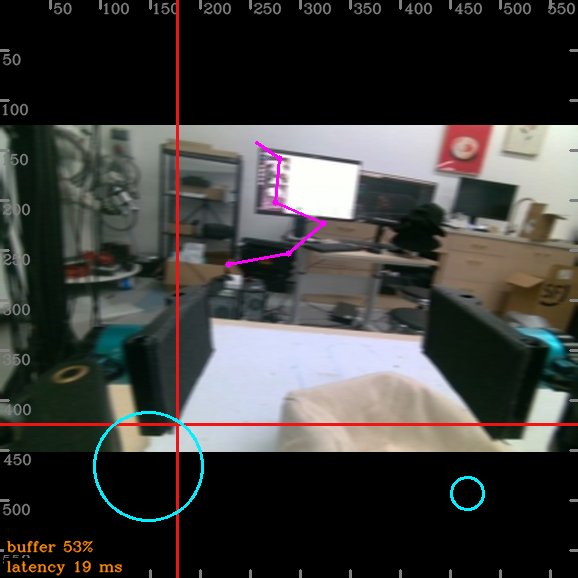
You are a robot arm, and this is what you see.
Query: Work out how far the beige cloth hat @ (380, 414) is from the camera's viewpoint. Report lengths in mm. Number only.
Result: 254
